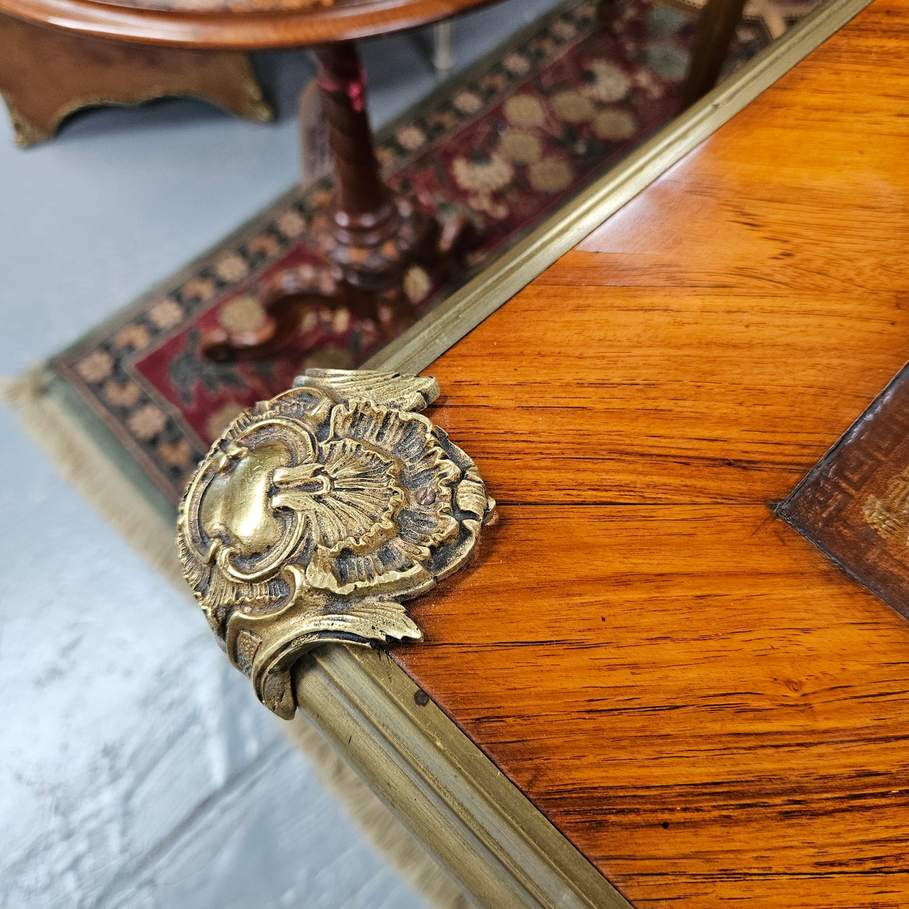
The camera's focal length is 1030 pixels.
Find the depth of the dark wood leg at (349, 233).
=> around 155cm
